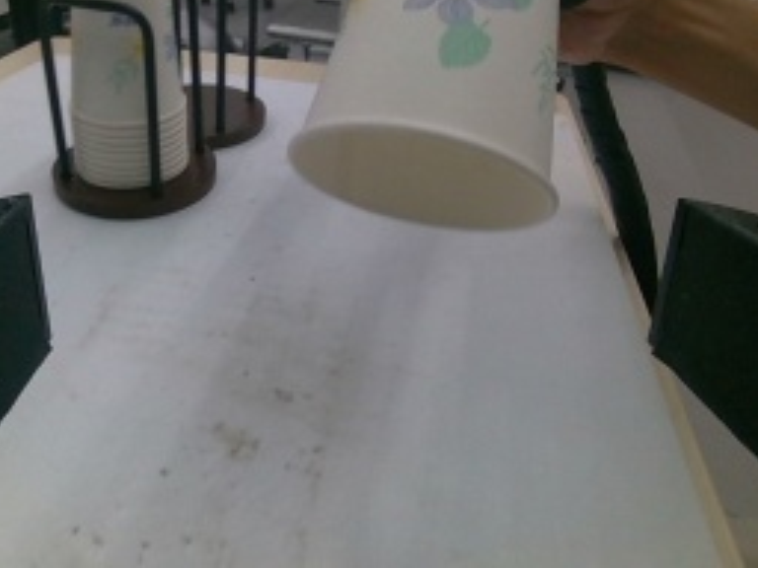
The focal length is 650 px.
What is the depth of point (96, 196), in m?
0.392
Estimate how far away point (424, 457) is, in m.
0.253
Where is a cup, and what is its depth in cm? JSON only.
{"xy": [421, 143], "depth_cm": 13.9}
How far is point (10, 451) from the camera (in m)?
0.247
